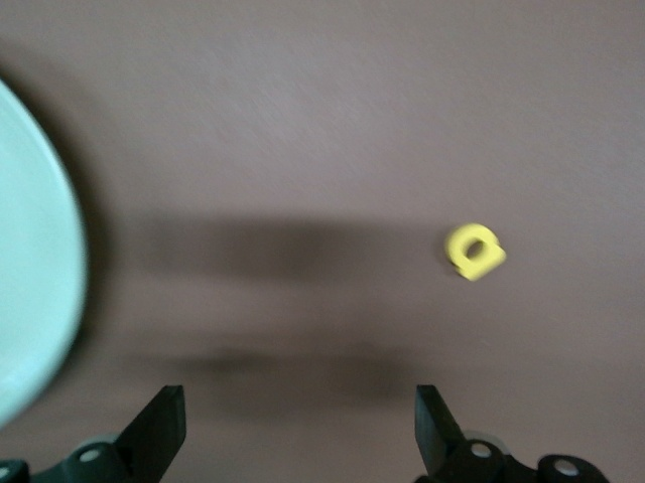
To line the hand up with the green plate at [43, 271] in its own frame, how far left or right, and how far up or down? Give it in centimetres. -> Left by 12.0cm; up by 4.9cm.
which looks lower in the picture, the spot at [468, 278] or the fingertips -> The fingertips.
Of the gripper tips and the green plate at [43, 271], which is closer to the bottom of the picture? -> The gripper tips.
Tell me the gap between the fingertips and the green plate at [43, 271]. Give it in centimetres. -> Roughly 13.1cm.
